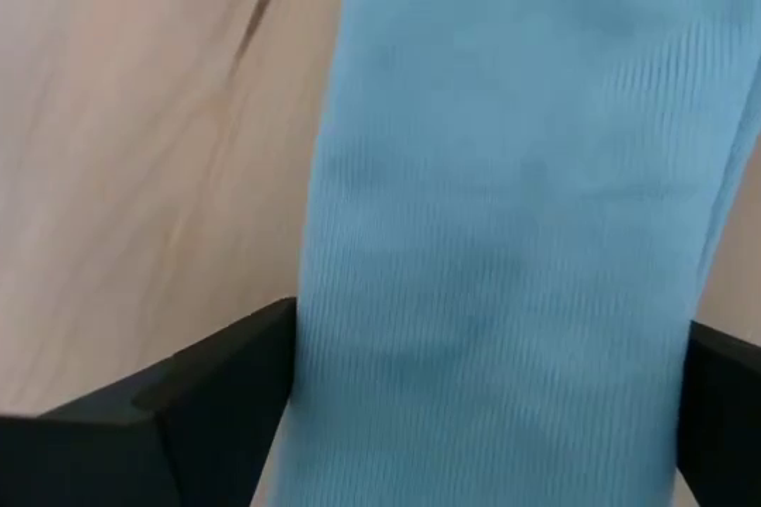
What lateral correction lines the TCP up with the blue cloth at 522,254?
About 0.5 in right, I think.
